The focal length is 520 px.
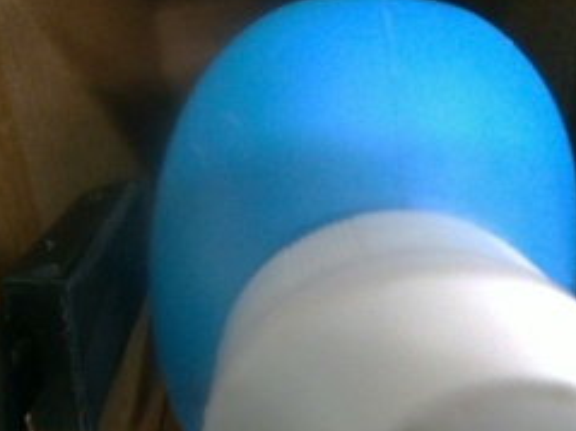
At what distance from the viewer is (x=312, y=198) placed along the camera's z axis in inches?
2.87

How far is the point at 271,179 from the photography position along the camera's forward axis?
0.074 meters

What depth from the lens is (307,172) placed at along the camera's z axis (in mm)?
73

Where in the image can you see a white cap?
(369, 273)

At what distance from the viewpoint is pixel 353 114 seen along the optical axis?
73 mm

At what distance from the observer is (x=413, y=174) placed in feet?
0.243
